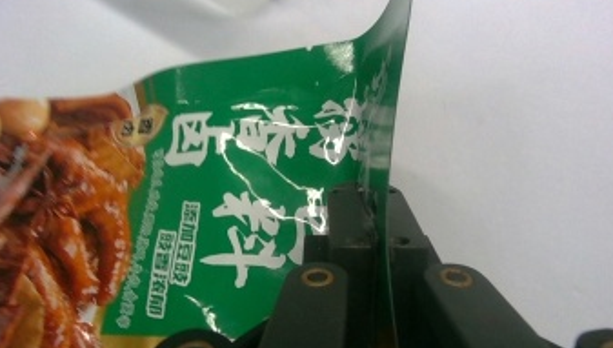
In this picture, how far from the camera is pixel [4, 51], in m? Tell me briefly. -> In this image, the depth of pixel [4, 51] is roughly 0.216 metres.
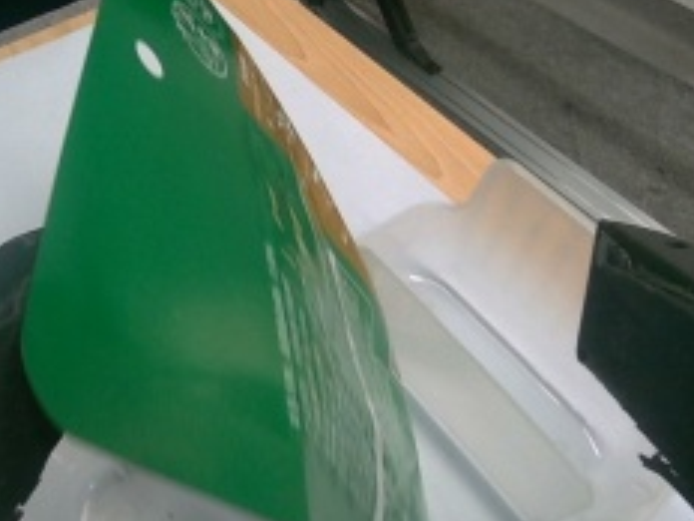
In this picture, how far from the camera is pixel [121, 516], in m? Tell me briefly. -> In this image, the depth of pixel [121, 516] is roughly 0.270 metres.
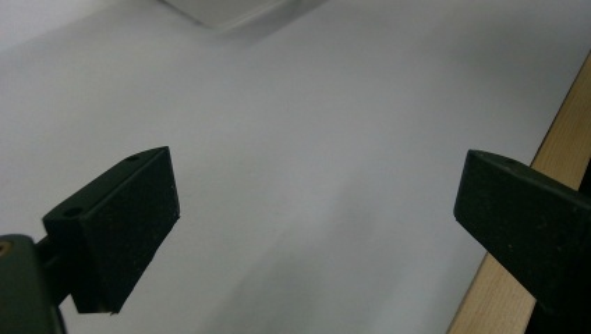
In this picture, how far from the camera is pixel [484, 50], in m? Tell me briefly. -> In this image, the depth of pixel [484, 50] is roughly 0.255 metres.
